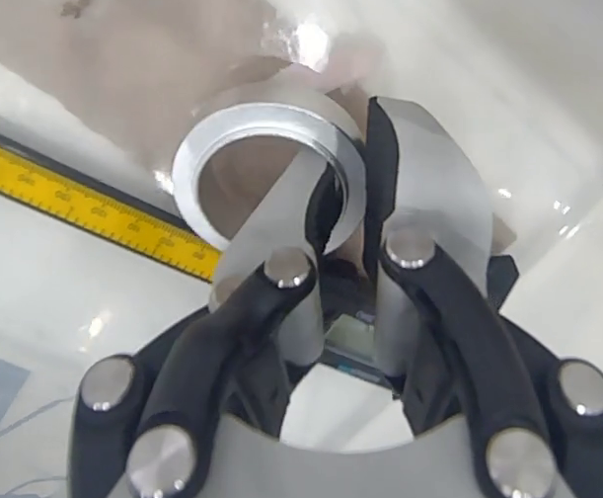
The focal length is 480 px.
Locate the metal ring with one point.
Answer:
[191, 162]

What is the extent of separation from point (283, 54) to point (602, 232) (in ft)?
0.430

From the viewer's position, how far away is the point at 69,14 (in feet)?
0.363

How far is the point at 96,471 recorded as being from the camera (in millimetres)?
73

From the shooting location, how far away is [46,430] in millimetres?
200

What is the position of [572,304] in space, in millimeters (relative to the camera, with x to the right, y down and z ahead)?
(107, 23, 183)

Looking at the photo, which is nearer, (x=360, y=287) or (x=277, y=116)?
(x=277, y=116)

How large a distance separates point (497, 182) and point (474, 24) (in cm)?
5.2

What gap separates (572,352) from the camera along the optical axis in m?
0.200

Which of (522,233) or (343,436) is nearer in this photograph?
(522,233)

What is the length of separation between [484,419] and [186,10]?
0.107 metres

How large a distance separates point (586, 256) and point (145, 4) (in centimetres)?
16.9

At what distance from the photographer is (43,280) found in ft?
0.519

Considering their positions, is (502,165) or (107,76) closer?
(107,76)

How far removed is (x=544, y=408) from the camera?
0.069 metres

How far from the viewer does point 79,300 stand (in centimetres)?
16.4

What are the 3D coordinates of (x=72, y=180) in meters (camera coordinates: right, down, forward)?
(-0.061, -0.018, 0.130)

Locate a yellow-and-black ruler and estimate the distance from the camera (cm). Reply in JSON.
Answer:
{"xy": [45, 191], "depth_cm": 13.1}

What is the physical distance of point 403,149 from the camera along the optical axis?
9.1cm
